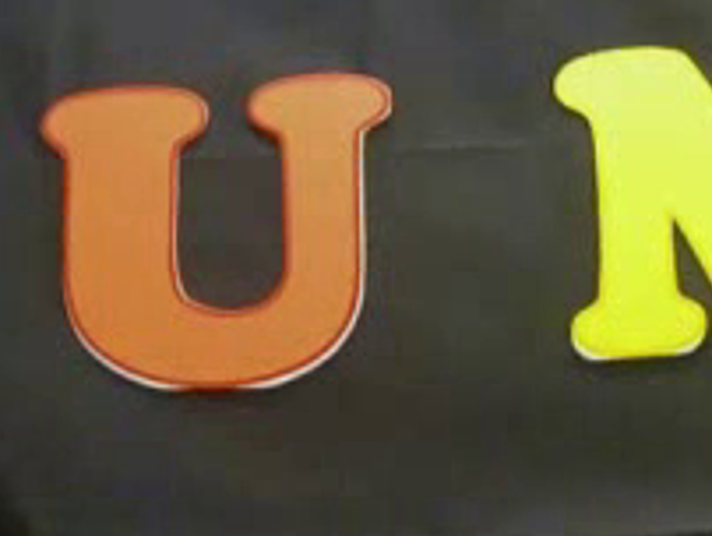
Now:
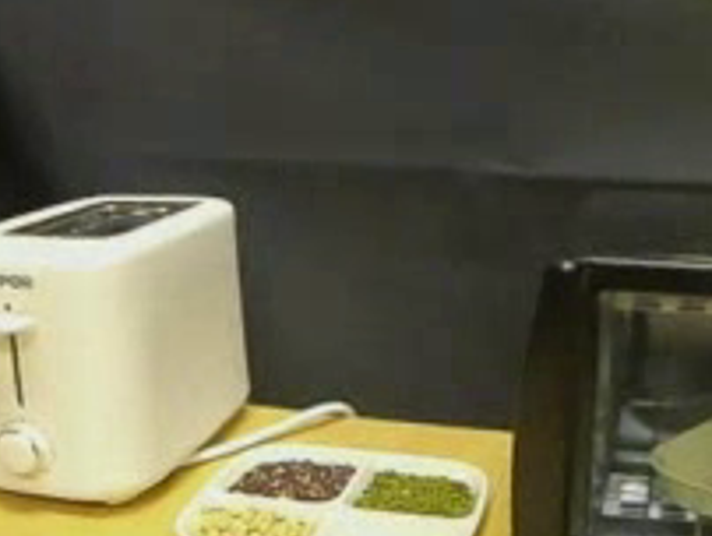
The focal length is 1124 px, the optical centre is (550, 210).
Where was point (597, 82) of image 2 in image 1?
[508, 455]
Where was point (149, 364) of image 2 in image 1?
out of view
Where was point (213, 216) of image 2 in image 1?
out of view
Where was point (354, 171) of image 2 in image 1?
out of view
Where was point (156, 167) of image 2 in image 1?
out of view
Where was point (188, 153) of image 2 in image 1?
out of view
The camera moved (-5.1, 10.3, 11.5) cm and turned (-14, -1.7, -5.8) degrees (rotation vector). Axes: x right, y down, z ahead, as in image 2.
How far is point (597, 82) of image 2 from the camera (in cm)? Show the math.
In image 1: (508, 455)
Lens distortion: too large to triangulate
Depth ≈ 79.1 cm
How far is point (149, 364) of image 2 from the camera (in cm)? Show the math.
In image 1: out of view, so can't triangulate
Depth ≈ 56.7 cm
